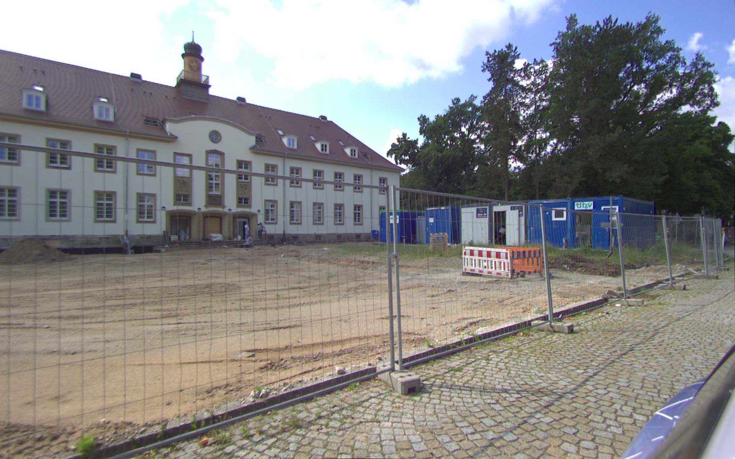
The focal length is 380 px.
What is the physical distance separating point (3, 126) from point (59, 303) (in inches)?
1049

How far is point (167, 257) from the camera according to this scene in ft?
83.4

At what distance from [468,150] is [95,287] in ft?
193

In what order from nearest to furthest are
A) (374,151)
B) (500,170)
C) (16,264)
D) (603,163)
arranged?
(16,264)
(603,163)
(500,170)
(374,151)

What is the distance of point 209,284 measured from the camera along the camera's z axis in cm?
1351

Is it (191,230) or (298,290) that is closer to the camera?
(298,290)

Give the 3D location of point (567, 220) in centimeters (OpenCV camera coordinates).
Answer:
(1134, -27, 2101)

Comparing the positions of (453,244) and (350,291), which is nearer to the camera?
(350,291)

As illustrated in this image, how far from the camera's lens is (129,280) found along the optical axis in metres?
14.4

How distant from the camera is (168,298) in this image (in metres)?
11.0

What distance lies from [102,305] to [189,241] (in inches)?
1010

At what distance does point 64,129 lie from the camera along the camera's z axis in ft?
97.3

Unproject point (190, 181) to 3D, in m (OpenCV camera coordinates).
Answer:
(-16.05, -3.92, 35.32)

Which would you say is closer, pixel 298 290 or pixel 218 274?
pixel 298 290

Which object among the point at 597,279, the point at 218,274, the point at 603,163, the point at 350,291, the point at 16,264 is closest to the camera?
the point at 350,291

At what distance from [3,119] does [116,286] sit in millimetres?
24588

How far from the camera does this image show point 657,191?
46.3 meters

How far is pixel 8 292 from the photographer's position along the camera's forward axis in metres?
11.8

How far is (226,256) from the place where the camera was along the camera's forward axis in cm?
2620

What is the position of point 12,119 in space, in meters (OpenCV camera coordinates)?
(-25.28, -7.38, 27.47)

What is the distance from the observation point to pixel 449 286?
12761 mm

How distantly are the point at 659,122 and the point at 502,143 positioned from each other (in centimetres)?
1476

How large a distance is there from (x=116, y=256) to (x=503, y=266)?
2484 cm
